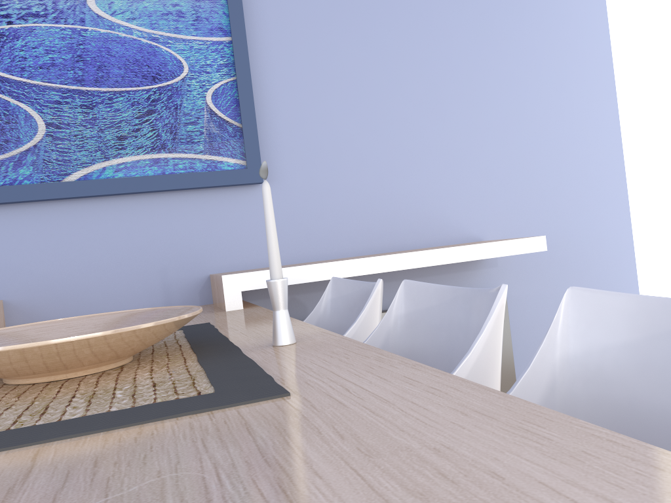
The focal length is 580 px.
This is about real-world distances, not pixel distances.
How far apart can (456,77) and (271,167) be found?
101 cm

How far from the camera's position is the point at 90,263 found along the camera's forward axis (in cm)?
227

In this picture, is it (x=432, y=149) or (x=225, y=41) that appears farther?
(x=432, y=149)

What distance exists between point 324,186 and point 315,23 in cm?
72

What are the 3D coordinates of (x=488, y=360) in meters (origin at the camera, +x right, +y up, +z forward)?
(0.26, -0.18, 0.98)

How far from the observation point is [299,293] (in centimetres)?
251

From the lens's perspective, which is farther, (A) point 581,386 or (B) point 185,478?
(A) point 581,386

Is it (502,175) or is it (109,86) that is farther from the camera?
(502,175)

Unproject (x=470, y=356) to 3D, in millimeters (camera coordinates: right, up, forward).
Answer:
(225, -175, 967)

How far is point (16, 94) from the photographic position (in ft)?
7.03

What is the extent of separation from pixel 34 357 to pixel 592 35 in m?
3.06

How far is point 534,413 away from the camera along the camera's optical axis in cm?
52

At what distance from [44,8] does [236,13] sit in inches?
28.3

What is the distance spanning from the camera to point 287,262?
2.50m

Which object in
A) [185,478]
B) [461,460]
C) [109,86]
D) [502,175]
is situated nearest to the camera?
[461,460]

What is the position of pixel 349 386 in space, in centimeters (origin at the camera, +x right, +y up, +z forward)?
(2, -16, 70)

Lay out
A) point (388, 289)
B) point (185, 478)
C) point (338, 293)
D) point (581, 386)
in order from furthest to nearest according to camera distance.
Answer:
point (388, 289)
point (338, 293)
point (581, 386)
point (185, 478)

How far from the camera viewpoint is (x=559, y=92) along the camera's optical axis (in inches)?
115

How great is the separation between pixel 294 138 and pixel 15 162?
1.08 metres

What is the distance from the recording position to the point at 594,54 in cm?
301

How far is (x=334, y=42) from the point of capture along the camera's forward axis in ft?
8.49

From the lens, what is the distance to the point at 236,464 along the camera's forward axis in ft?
1.57

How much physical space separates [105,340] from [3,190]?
1545mm
